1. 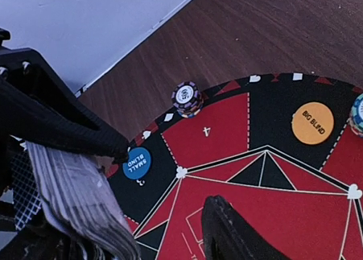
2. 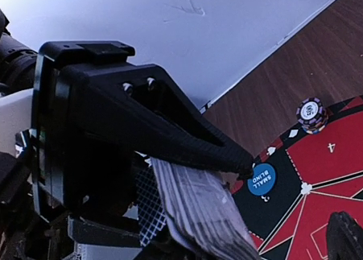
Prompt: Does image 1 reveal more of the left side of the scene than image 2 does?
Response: no

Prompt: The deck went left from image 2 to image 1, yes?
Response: yes

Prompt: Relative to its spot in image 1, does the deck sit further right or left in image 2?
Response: right

